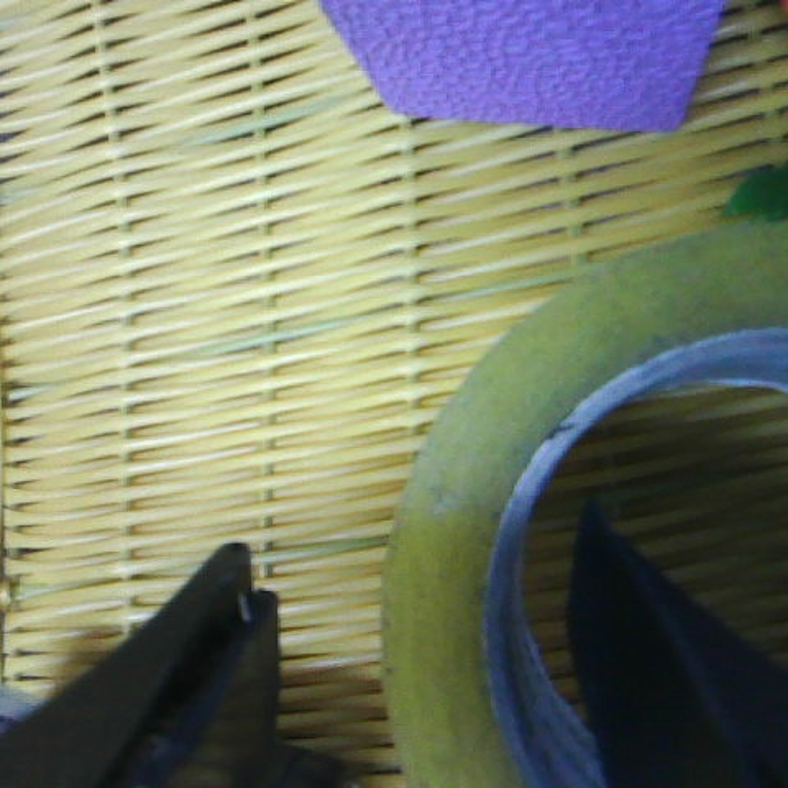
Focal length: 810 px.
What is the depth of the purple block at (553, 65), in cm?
13.8
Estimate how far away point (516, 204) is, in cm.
17.0
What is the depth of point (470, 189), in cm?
17.3
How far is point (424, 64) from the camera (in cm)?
14.4
